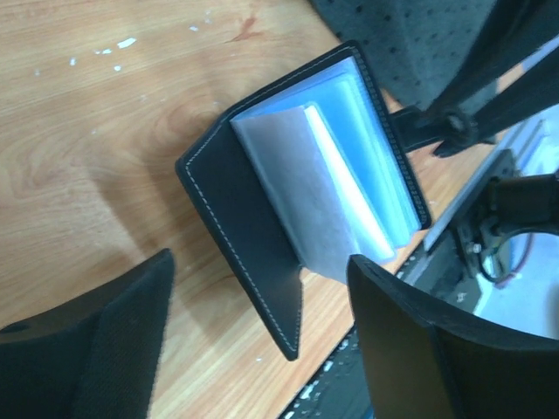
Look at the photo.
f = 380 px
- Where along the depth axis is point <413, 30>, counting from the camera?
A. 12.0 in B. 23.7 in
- A.
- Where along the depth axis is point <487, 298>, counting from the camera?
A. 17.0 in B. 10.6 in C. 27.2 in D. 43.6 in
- A.
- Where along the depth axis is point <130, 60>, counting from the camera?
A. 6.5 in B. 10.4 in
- A.
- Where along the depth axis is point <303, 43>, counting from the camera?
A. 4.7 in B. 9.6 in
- B.
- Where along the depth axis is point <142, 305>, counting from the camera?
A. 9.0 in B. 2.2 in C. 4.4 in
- C.
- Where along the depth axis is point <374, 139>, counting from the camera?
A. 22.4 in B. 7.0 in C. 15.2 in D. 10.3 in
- B.
